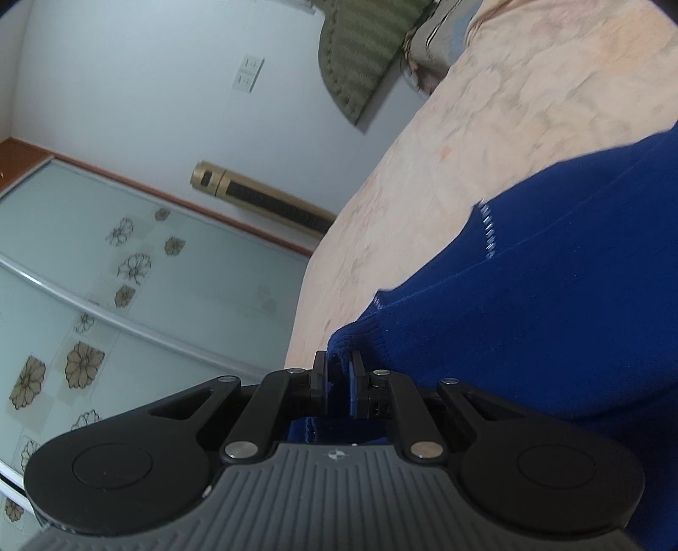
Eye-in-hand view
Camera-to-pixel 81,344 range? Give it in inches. 32.5
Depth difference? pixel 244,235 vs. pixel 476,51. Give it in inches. 48.5
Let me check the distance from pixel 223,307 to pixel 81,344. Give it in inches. 23.7
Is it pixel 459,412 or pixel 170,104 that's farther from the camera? pixel 170,104
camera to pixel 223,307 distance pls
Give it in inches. 48.1
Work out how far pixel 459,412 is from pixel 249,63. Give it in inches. 57.9
